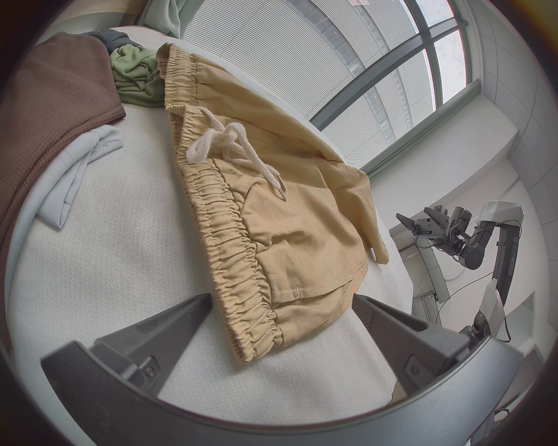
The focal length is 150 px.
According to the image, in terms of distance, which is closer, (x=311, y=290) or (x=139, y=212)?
(x=139, y=212)

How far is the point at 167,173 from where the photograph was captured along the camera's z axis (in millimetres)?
96

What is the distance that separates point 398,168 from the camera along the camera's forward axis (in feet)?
5.08

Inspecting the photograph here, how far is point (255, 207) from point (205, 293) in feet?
0.23

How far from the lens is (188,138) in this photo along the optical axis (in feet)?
0.30

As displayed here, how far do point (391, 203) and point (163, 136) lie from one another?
215.7 centimetres

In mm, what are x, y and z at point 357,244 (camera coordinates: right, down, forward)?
(145, 39, 256)

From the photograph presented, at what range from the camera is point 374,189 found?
69.75 inches

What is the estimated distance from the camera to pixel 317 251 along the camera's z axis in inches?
6.38

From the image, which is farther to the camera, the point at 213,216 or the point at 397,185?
the point at 397,185

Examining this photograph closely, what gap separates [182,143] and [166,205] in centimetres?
4.7

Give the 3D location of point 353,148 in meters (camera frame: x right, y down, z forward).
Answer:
(0.875, -0.870, 1.536)

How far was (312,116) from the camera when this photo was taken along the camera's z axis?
1.21 metres

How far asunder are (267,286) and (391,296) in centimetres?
38.9

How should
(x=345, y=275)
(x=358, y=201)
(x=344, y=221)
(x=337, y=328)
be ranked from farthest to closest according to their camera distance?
(x=358, y=201) > (x=344, y=221) > (x=345, y=275) > (x=337, y=328)

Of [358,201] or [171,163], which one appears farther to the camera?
[358,201]

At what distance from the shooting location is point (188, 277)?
74 millimetres

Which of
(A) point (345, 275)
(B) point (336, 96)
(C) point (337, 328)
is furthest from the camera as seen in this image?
(B) point (336, 96)

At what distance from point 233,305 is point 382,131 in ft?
6.88

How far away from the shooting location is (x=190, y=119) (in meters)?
0.09

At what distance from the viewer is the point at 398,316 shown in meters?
0.05

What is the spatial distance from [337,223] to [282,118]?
6.55 inches

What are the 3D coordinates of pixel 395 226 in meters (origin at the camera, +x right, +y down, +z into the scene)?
(1.449, 0.045, 1.583)
